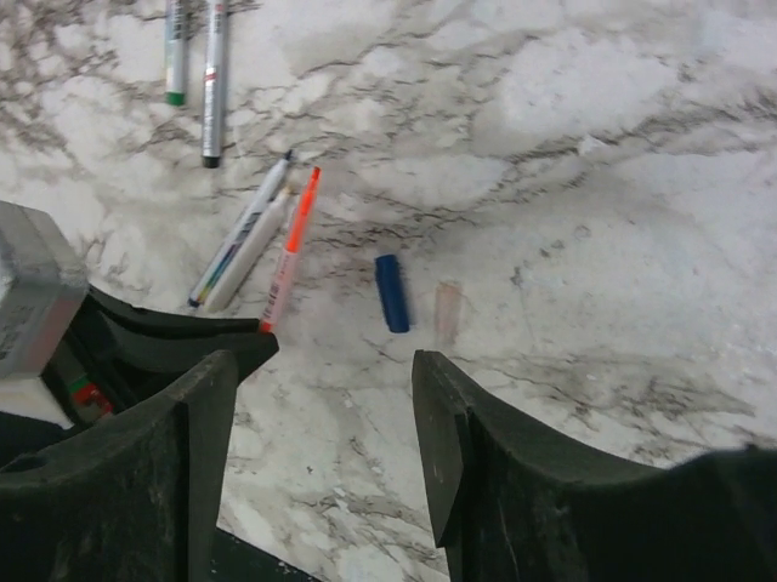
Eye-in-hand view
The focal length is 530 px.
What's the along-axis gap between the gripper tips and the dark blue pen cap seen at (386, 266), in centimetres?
Approx. 10.7 cm
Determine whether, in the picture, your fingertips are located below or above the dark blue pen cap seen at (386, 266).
Below
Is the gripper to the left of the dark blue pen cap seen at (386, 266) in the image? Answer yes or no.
Yes
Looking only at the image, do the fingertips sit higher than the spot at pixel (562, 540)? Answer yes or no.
Yes
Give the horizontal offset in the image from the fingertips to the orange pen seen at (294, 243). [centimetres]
Left 2.4 cm
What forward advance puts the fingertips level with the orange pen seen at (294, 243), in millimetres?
Approx. 140 mm
